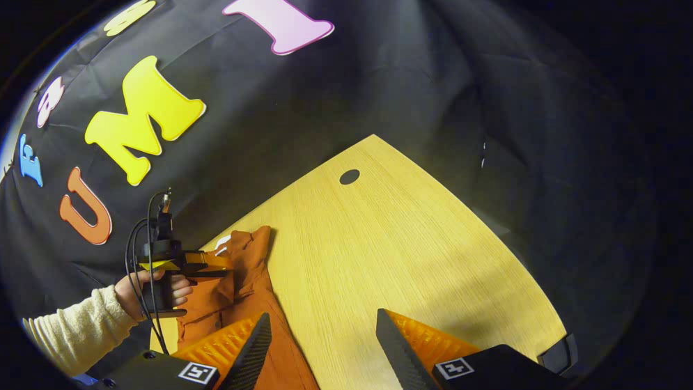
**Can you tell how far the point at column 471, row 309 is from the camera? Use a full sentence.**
The point at column 471, row 309 sits 21.6 cm from the camera.

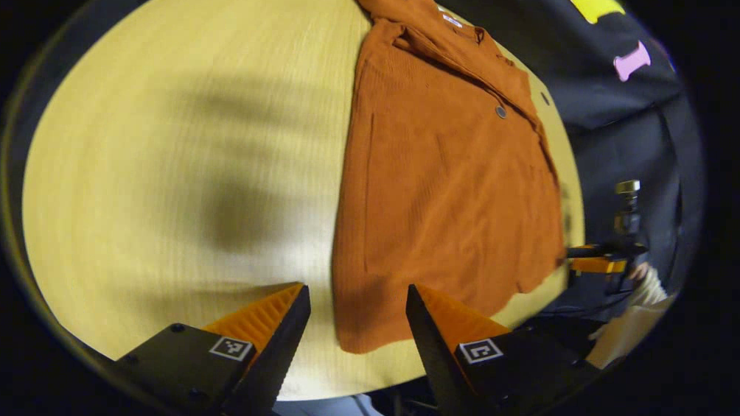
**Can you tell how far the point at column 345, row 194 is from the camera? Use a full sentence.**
The point at column 345, row 194 sits 15.7 cm from the camera.

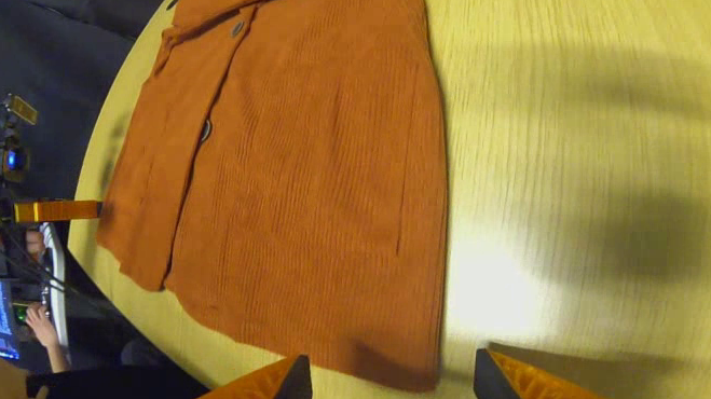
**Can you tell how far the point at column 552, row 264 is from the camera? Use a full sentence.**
The point at column 552, row 264 sits 13.1 cm from the camera.

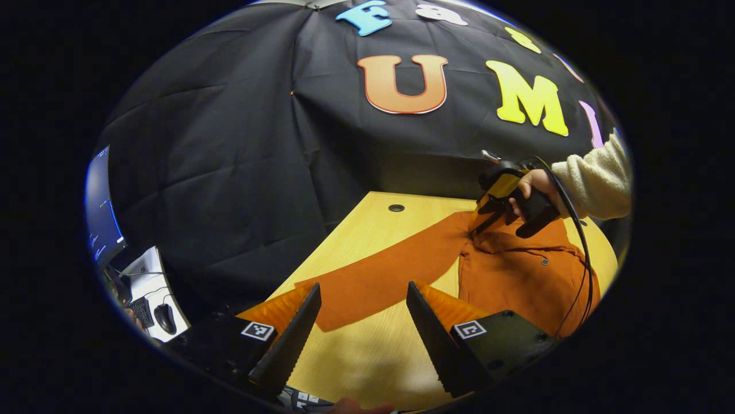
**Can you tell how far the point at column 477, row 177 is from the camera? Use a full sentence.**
The point at column 477, row 177 sits 53.5 cm from the camera.

